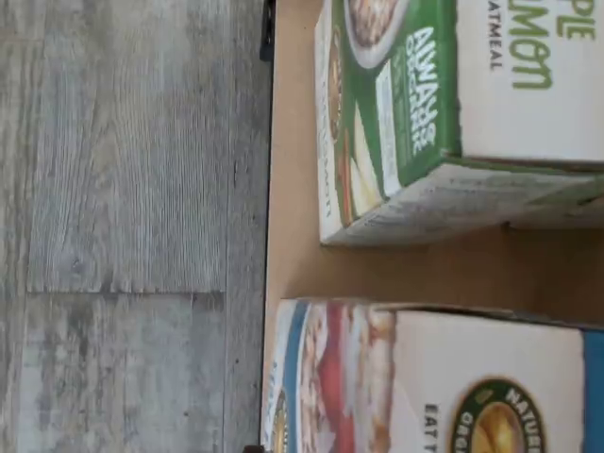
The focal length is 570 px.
What's the depth of the surface at 48,44 in this frame (cm)? Close to 40.8 centimeters.
What distance separates the green-and-white carton at 426,112 from the camera (cm)? The depth is 13.4 centimeters.
